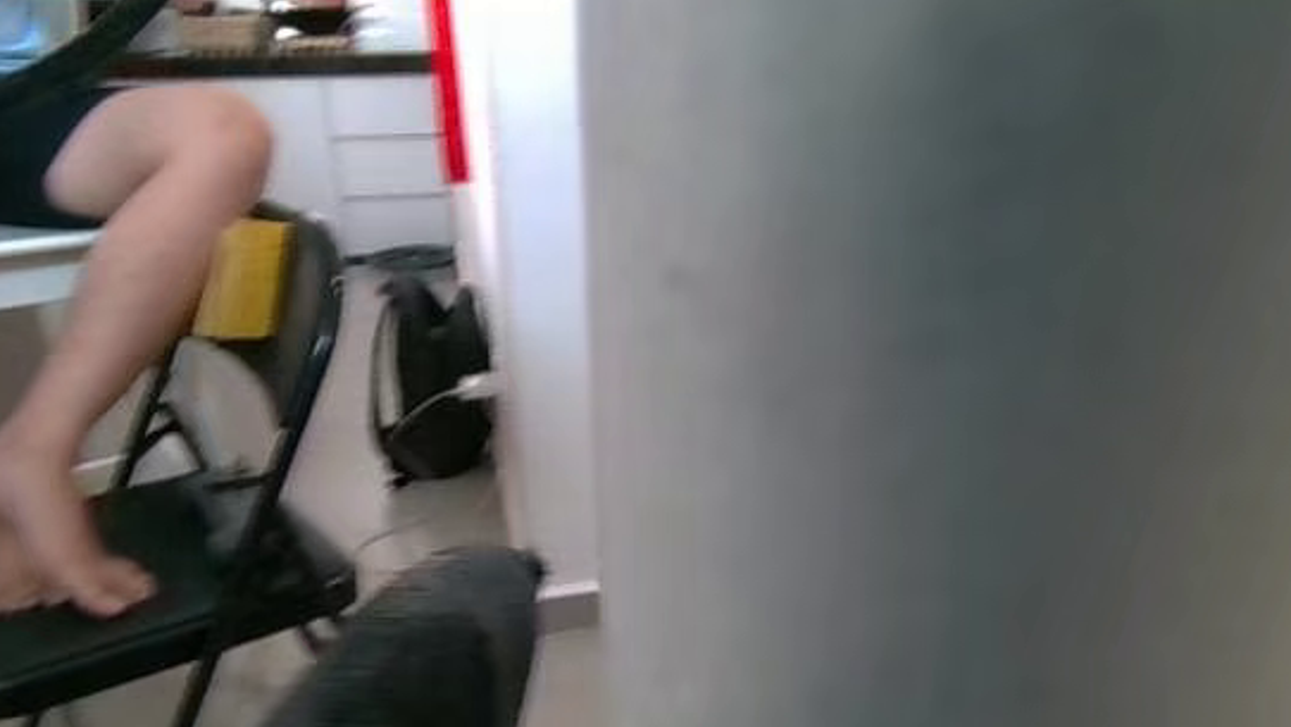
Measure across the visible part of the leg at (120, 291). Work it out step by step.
Actual size ≈ 45.6 cm
Opposite edges: (42, 572), (177, 87)
Apparent size = √((177 - 42)² + (572 - 87)²) = 503 px
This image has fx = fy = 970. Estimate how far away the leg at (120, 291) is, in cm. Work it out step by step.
Distance from the camera = focal length × actual size / apparent size = 970 × 45.6 / 503 = 87.9 cm
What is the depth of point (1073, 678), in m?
0.056
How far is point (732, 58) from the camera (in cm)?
5.1
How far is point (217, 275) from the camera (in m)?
0.861
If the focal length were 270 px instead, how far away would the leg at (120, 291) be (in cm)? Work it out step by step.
Distance from the camera = focal length × actual size / apparent size = 270 × 45.6 / 503 = 24.5 cm
